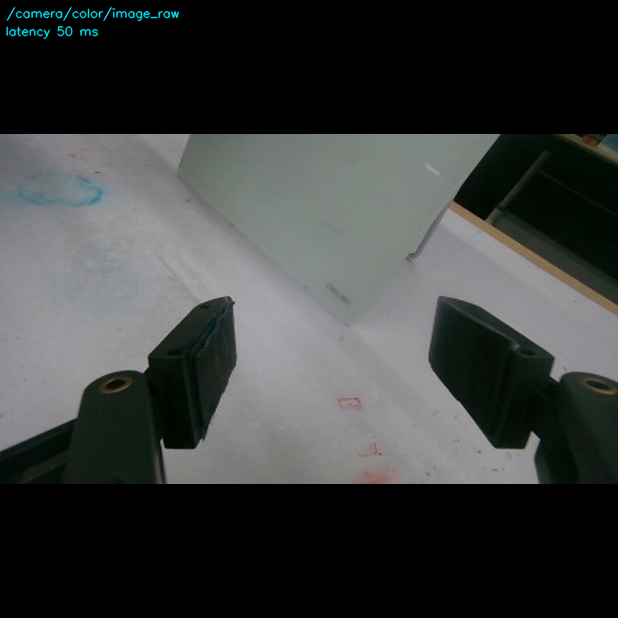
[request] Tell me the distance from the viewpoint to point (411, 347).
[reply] 22.5 centimeters
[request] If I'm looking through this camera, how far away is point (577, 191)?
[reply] 129.5 centimeters
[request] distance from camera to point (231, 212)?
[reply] 25.7 centimeters
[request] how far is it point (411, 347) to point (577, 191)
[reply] 157.9 centimeters
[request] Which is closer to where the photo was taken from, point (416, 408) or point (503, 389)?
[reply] point (503, 389)
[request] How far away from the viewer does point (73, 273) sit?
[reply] 18.1 centimeters
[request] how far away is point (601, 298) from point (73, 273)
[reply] 57.3 centimeters
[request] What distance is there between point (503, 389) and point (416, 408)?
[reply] 12.3 centimeters
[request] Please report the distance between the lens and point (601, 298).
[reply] 41.5 centimeters
